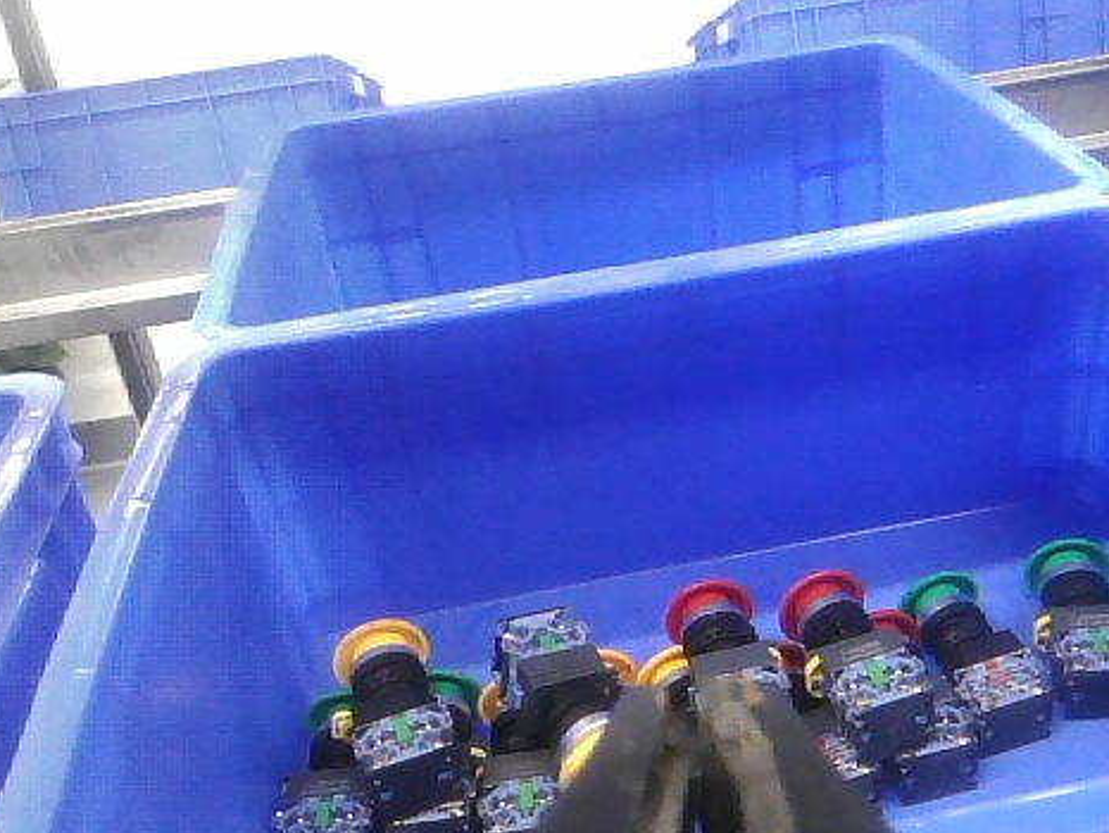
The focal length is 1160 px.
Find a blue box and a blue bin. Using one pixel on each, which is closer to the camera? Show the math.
Blue box: pixel (401, 203), depth ≈ 78.9 cm
Blue bin: pixel (984, 22), depth ≈ 152.5 cm
Compare the depths: 78.9 < 152.5
Closer: blue box
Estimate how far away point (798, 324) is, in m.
0.53
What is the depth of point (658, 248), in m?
0.83
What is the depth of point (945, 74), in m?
0.71
